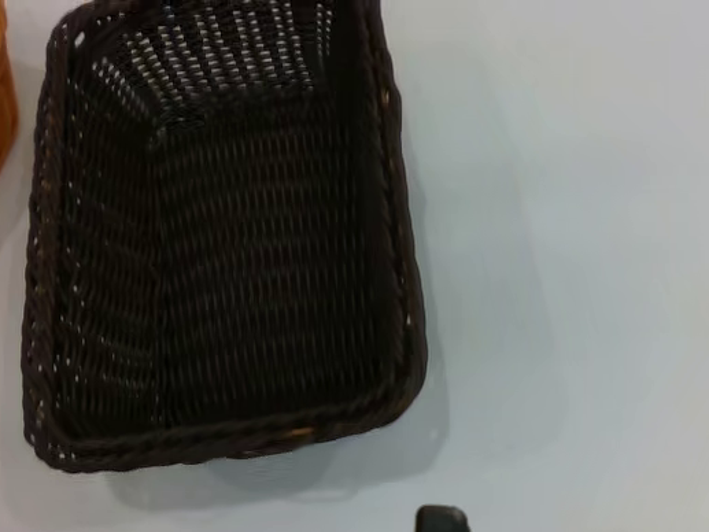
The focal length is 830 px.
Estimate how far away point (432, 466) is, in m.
0.477
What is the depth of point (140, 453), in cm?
39.5
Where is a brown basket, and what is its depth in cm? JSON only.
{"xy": [225, 298], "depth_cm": 52.8}
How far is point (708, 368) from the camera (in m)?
0.482
